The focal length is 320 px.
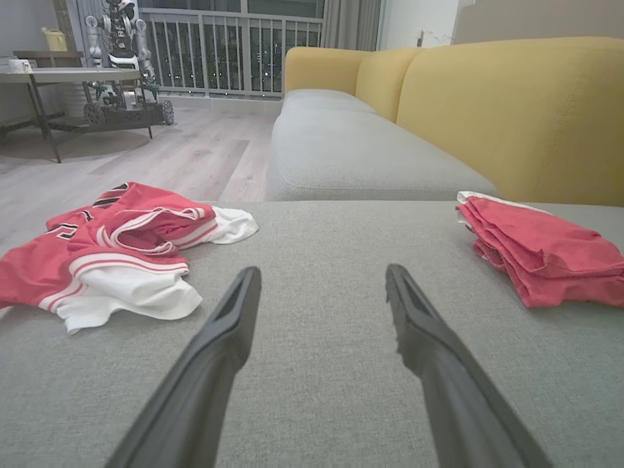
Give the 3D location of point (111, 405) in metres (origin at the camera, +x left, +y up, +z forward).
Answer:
(0.135, -0.115, 0.207)

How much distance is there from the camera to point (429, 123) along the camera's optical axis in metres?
1.28

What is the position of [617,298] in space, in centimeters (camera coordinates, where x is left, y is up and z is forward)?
(-28.5, -6.0, 27.5)

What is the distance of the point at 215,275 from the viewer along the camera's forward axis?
1.063 feet

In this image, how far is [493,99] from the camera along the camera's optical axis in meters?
0.88

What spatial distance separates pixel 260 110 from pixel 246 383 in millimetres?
3887

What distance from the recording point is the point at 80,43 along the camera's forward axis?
283.5 cm

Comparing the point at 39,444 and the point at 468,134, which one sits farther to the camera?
the point at 468,134

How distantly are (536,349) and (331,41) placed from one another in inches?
154.88

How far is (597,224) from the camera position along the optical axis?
0.48 m

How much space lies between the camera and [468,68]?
40.33 inches

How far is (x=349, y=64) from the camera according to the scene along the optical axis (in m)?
2.75

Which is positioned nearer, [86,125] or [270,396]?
[270,396]

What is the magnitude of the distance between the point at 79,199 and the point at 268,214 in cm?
135.3

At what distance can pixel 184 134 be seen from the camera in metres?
2.59

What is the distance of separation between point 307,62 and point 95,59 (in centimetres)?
168.0

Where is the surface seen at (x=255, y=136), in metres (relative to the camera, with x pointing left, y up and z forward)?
(0.470, 0.815, 2.696)

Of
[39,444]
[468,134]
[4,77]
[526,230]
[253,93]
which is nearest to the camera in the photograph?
[39,444]

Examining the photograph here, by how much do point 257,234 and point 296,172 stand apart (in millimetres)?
383

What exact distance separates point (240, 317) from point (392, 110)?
1912 millimetres

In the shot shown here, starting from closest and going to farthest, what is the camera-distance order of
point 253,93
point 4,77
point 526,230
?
point 526,230
point 4,77
point 253,93

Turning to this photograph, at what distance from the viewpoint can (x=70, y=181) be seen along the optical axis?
1.61 m
